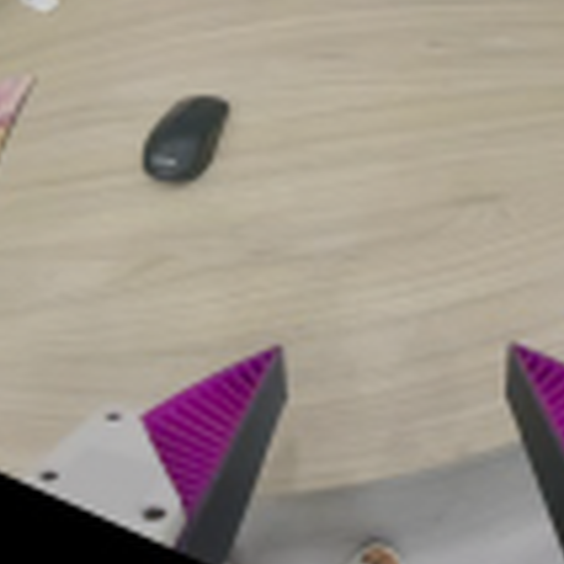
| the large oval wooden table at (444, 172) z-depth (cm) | 37.3 |
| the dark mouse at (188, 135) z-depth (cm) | 38.3 |
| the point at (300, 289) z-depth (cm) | 34.3 |
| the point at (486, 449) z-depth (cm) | 27.2 |
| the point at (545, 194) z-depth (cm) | 35.0 |
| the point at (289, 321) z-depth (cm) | 33.3 |
